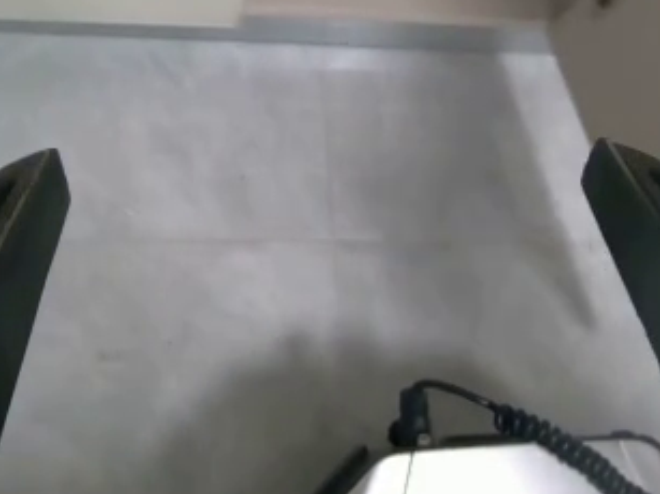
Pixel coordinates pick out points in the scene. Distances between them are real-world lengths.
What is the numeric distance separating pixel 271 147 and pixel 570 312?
1.324ft

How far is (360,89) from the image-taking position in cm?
86.5

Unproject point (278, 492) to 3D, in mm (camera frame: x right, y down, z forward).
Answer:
(-54, 249, 729)

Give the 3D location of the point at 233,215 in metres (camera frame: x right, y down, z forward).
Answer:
(-0.111, -0.037, 0.797)

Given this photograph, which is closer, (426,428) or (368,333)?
(426,428)

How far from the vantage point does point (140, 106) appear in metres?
0.795

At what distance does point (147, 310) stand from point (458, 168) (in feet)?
1.353

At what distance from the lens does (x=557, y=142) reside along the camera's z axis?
91.6cm

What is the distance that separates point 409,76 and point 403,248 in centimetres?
22.4

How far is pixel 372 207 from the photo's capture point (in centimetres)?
83.8

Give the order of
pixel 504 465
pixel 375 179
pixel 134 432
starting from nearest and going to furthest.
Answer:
pixel 504 465, pixel 134 432, pixel 375 179

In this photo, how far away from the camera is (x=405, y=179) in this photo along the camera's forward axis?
856 mm

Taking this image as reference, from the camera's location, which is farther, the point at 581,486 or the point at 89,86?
the point at 89,86

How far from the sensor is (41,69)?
0.773m

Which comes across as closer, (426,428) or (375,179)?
(426,428)

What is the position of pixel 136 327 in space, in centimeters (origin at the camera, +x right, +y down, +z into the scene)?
(-20.7, 8.5, 74.1)

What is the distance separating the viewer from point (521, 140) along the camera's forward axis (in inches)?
35.67

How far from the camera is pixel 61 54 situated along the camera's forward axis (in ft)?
2.561

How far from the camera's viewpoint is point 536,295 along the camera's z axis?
85.2 centimetres

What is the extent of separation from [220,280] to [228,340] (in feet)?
0.220

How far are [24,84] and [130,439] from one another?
1.346 ft

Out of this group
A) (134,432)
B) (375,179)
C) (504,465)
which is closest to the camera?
(504,465)

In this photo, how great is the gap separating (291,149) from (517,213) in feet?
0.947
